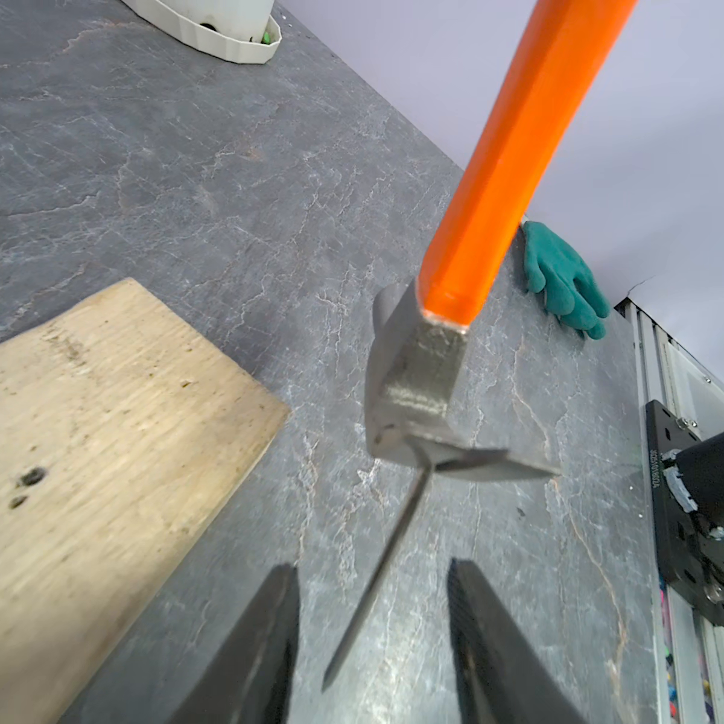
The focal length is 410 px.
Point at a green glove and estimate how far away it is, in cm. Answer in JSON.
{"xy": [563, 288], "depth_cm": 40.4}
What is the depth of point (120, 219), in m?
0.219
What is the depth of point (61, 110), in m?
0.241
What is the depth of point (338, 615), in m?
0.164
